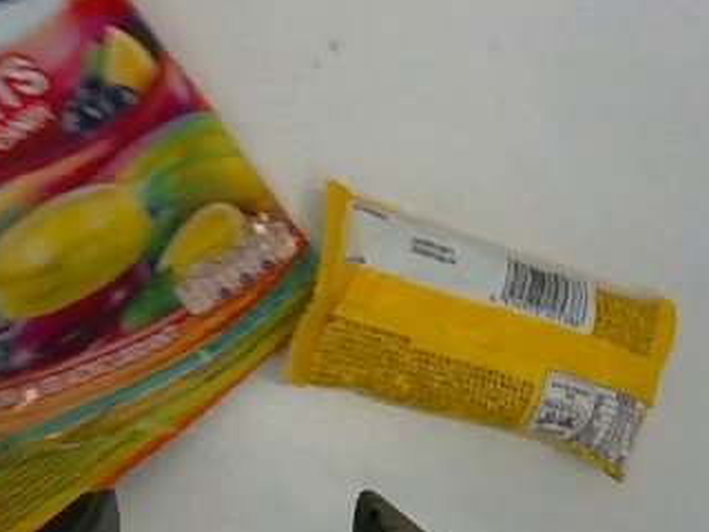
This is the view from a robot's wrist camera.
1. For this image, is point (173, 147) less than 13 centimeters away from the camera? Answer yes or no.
No.
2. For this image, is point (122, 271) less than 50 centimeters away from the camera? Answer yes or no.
Yes.
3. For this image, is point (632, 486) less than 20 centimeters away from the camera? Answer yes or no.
No.
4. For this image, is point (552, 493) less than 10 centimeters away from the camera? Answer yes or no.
No.
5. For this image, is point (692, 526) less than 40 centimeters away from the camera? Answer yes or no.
Yes.
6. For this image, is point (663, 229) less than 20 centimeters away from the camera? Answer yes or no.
No.
